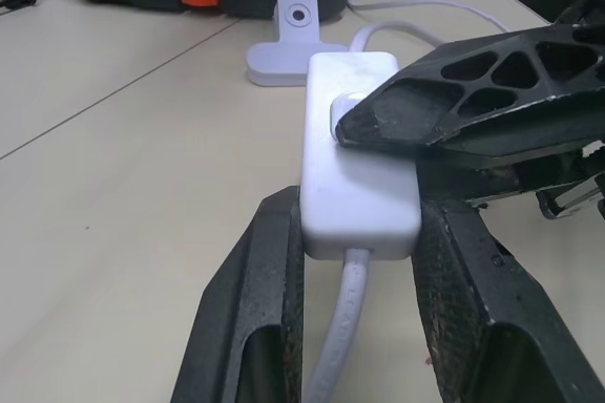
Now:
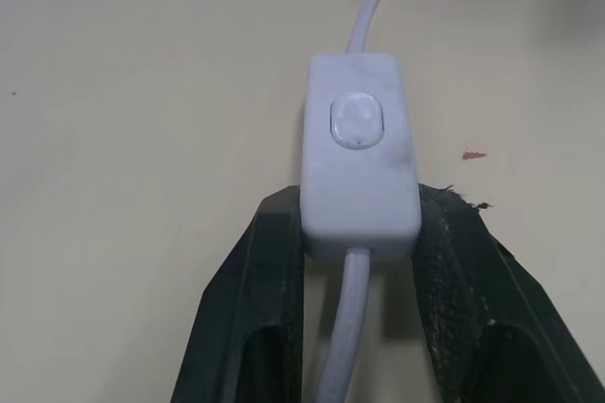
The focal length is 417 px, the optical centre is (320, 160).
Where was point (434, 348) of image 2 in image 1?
on the gripper
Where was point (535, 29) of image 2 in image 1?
hidden
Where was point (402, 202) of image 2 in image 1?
moved
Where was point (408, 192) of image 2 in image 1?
moved
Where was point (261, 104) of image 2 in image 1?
hidden
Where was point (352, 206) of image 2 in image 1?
moved
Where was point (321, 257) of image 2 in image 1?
on the gripper
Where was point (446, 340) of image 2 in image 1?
on the gripper
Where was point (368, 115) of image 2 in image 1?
moved
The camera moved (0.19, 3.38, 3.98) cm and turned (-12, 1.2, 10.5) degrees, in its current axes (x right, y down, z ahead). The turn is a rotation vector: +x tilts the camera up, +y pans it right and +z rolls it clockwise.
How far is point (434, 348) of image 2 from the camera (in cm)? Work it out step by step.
Same point in image 1: it moves with the camera, so can't triangulate
Depth ≈ 7.2 cm
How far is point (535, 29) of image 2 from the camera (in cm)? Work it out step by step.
Same point in image 1: hidden, so can't triangulate
Depth ≈ 14.7 cm
